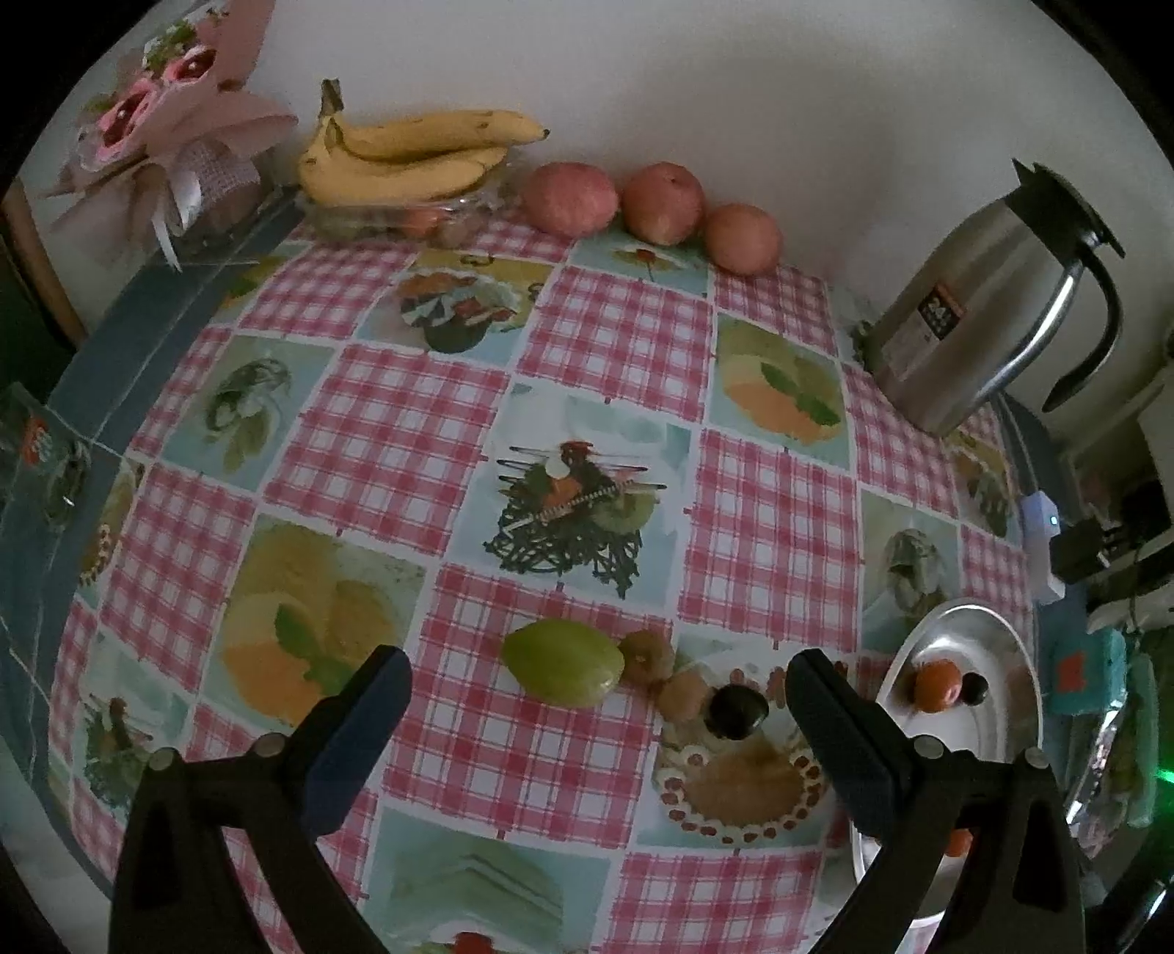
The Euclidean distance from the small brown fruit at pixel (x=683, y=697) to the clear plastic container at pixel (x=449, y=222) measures 363 mm.
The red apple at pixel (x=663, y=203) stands 64 mm high.
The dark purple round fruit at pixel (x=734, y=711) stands 21 mm high.
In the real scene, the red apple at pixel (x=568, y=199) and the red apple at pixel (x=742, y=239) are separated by 147 mm, point to point.
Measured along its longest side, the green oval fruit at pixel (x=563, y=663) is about 52 mm.
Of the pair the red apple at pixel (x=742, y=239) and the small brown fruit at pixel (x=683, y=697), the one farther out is the red apple.
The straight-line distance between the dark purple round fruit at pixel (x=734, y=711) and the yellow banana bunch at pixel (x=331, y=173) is 462 mm.
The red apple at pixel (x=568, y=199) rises 57 mm from the table.
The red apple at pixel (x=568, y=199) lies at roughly 294 mm from the camera.
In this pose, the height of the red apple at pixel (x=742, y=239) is 55 mm.
